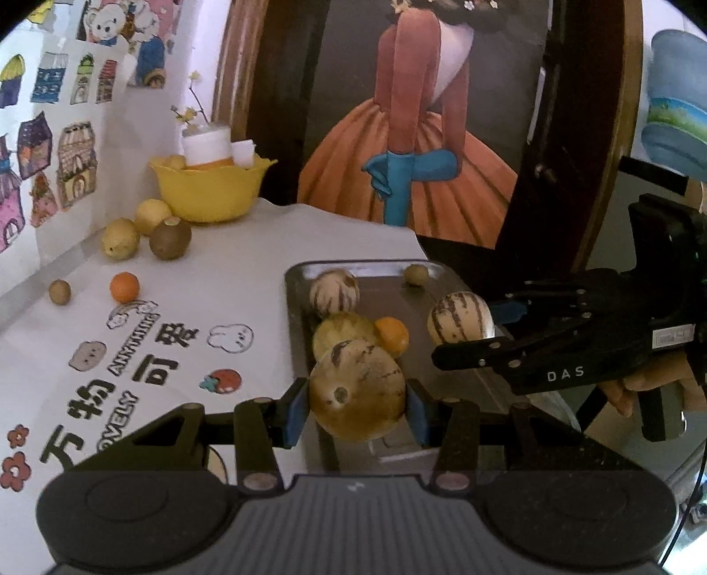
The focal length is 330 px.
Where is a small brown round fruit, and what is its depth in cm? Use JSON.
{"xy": [357, 384], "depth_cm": 13.7}
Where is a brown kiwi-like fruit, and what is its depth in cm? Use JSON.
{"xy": [170, 238], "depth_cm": 34.6}
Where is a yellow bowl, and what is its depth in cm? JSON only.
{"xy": [217, 194], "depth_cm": 43.7}
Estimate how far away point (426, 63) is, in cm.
64.7
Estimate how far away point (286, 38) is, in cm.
59.8
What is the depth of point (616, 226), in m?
0.581
